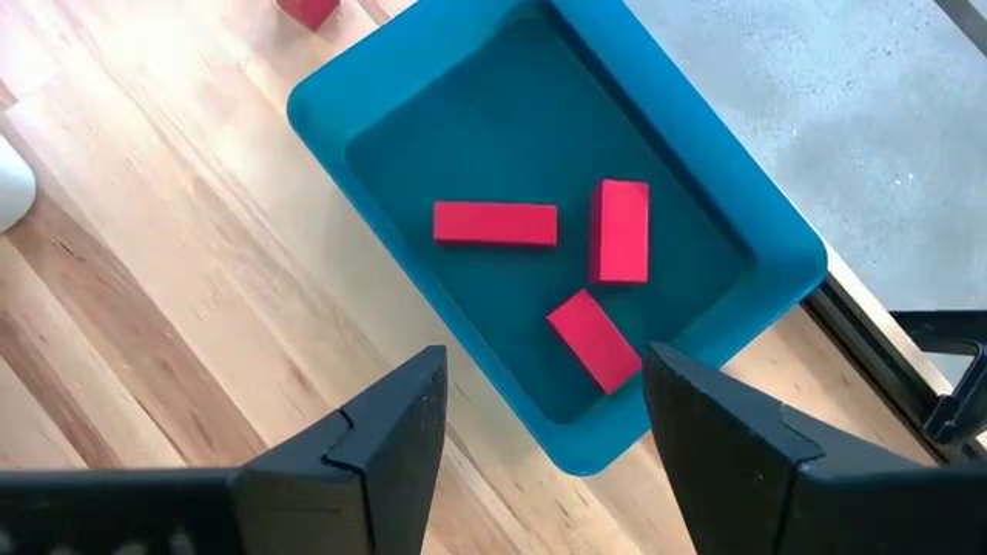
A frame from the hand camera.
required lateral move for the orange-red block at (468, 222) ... left
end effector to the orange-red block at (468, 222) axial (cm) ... 20
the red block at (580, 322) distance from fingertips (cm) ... 20
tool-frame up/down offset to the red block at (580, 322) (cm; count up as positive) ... -8
